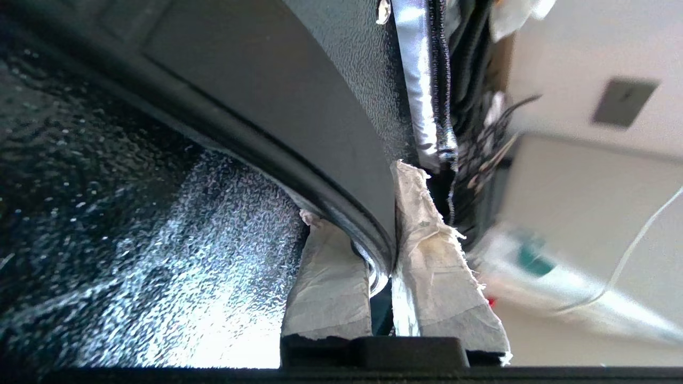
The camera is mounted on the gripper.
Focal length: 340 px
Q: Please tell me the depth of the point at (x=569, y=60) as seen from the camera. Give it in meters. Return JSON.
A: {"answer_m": 0.807}
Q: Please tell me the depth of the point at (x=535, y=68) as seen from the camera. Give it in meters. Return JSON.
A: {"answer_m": 0.843}
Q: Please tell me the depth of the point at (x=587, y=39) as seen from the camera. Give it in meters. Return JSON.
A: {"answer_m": 0.766}
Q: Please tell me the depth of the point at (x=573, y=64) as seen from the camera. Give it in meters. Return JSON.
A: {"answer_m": 0.804}
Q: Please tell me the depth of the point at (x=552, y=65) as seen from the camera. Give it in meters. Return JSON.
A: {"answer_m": 0.830}
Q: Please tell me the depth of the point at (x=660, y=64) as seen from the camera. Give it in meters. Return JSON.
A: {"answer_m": 0.681}
